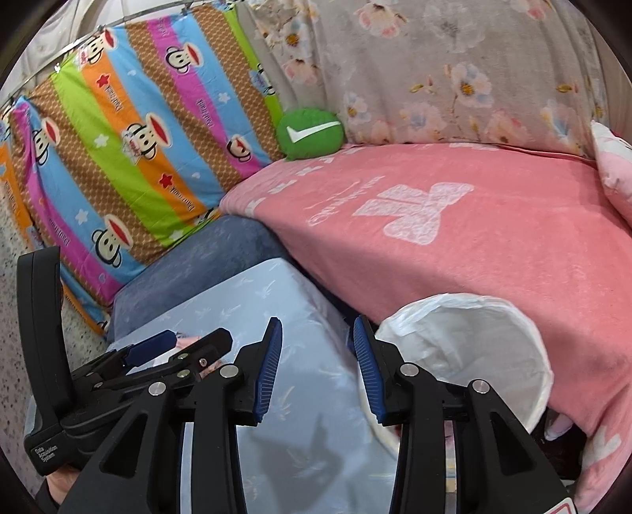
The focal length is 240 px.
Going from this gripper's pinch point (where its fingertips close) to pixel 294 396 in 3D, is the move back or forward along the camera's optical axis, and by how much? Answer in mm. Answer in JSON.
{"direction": "forward", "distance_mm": 173}

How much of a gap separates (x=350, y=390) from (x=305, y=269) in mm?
531

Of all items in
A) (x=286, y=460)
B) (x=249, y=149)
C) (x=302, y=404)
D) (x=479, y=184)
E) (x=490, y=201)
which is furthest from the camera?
(x=249, y=149)

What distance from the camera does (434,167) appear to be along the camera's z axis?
2.097 feet

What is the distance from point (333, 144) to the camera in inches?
45.67

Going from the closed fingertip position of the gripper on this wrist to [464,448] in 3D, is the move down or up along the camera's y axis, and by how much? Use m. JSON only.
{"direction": "down", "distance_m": 0.023}

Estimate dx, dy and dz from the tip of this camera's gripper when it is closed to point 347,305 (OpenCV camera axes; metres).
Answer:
(0.082, 0.074, 0.548)

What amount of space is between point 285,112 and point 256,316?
1.198 meters

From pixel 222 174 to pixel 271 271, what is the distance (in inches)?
29.53

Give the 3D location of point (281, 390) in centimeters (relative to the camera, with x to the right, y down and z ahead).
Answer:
(-5.1, 17.6, 31.5)

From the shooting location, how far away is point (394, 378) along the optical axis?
79mm

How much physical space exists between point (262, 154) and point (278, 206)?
0.594m

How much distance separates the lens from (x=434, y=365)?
40.0 centimetres

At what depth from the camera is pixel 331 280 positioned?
0.660 meters

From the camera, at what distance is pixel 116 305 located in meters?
0.765

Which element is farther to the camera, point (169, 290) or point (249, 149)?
point (249, 149)

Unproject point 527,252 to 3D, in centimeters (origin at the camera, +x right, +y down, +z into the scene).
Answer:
(34.7, -2.3, 29.3)

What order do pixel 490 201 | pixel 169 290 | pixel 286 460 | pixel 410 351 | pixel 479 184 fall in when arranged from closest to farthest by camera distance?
pixel 286 460 < pixel 410 351 < pixel 490 201 < pixel 479 184 < pixel 169 290

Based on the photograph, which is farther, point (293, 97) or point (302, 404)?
point (293, 97)

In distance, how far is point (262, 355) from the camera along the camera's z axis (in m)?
0.091

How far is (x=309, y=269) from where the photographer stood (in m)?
0.750

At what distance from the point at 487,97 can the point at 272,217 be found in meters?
0.864

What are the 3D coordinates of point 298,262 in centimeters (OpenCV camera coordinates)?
(-6.7, -1.2, 84.2)

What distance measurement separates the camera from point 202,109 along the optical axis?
85.5 cm

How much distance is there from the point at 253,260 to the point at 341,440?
28.00 inches

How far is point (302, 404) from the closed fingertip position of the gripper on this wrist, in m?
0.217

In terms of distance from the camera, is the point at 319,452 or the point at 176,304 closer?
the point at 319,452
